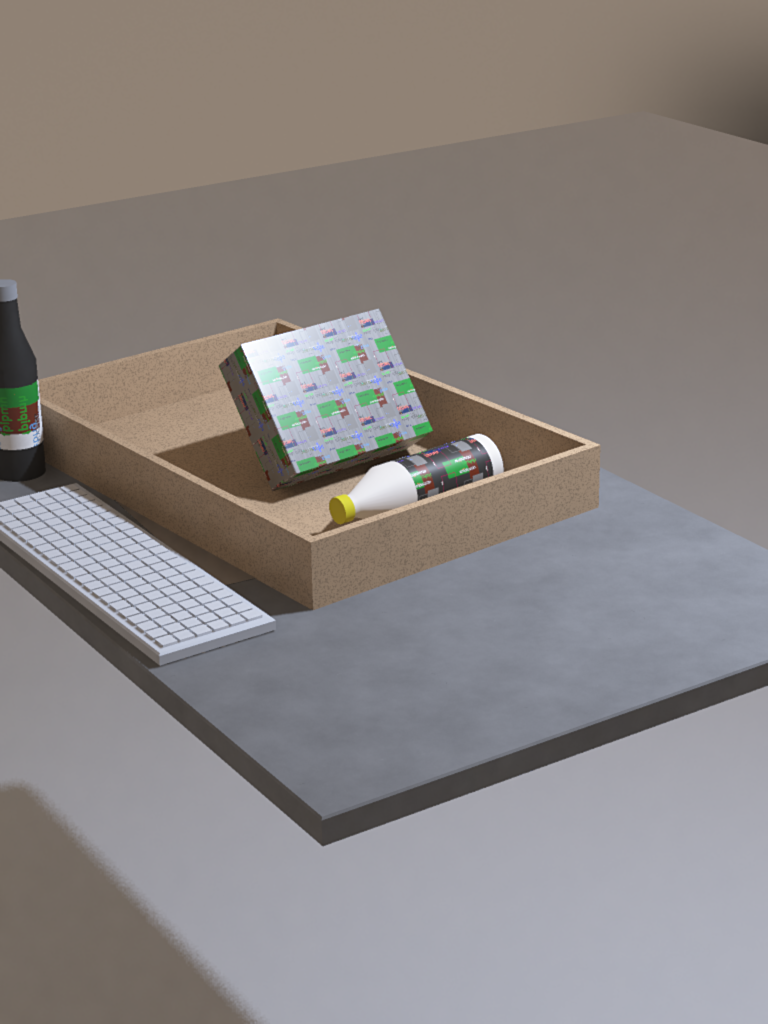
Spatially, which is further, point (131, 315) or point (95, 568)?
point (131, 315)

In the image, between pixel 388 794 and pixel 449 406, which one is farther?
pixel 449 406

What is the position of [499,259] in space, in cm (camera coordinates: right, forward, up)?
(36.6, 652.4, 80.0)

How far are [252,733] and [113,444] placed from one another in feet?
1.867

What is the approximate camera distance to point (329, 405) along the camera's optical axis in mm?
2353

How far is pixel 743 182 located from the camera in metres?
7.364

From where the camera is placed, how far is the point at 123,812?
11.546 ft

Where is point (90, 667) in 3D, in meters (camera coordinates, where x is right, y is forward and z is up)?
(-0.571, 4.011, -0.303)

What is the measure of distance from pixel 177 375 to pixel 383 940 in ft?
3.388

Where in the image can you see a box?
(324,398)

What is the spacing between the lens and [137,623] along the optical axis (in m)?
2.014

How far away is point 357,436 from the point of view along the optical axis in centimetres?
235.8

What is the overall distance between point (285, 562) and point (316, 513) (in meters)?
0.208

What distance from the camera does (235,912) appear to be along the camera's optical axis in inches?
127.60

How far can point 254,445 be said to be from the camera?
2.353 meters

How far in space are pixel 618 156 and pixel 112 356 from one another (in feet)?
9.056

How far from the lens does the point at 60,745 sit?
3733mm
